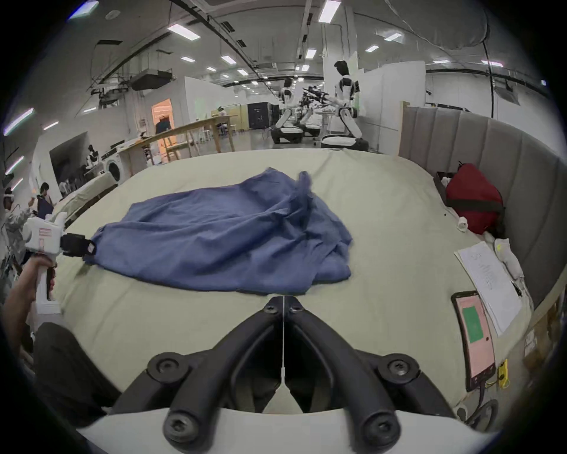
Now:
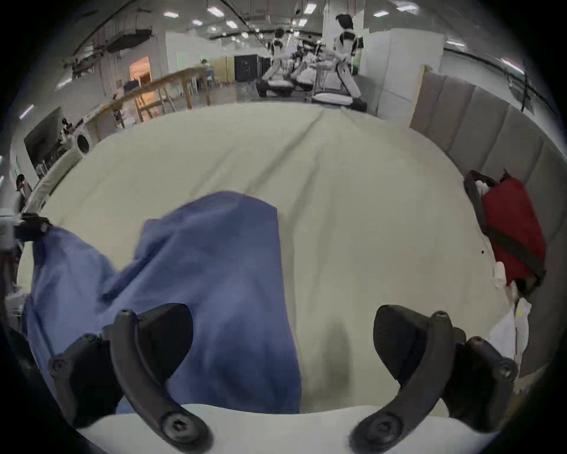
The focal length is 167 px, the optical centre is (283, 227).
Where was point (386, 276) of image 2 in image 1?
[371, 216]
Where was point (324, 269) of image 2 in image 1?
[341, 213]
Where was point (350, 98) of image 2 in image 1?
[353, 139]
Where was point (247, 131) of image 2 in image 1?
[287, 167]
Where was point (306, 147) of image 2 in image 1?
[325, 174]
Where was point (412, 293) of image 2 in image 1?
[387, 223]
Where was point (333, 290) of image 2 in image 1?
[346, 219]
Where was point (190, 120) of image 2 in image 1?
[239, 159]
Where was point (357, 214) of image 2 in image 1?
[354, 198]
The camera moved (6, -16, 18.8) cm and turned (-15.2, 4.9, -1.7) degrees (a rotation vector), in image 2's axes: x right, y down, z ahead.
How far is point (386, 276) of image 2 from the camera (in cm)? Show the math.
Same point in image 1: (371, 216)
Lens distortion: too large to triangulate
Depth ≈ 15.0 cm
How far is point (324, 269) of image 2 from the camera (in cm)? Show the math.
Same point in image 1: (341, 213)
Lens distortion: small
With the camera's turn undone = (341, 213) rotated by (15.2, -4.9, 1.7) degrees = (329, 169)
Disparity in y = 169 - 269 = -100 px
Pixels from centre = 169 - 227 = -58 px
Depth = (focal length × move down - pixels from centre × move ahead) / disparity = (167 × (-16) - (-58) × 18.8) / (-100) = (-2672 - (-1090.4)) / (-100) = -1581.6 / (-100) = 15.8 cm
